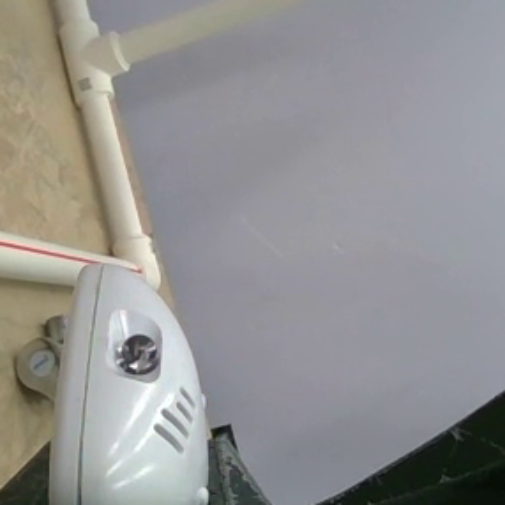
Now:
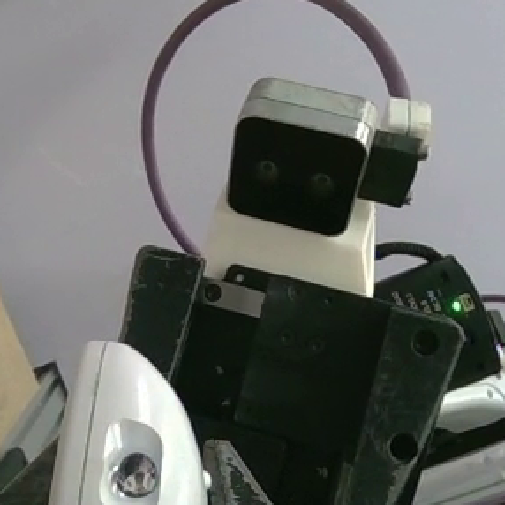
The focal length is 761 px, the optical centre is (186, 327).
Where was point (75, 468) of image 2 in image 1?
moved
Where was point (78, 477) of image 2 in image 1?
moved
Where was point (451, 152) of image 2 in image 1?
out of view
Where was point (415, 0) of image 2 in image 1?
out of view
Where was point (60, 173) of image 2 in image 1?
[259, 243]
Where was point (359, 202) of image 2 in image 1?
moved
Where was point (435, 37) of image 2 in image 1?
out of view
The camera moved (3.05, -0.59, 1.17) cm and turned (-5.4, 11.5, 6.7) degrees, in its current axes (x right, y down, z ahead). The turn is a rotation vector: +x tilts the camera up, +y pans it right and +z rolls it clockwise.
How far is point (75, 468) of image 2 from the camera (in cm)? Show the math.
Same point in image 1: it moved, so can't triangulate
Depth by eye ~ 9.4 cm
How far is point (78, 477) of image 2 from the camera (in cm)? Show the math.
Same point in image 1: it moved, so can't triangulate
Depth by eye ~ 9.3 cm
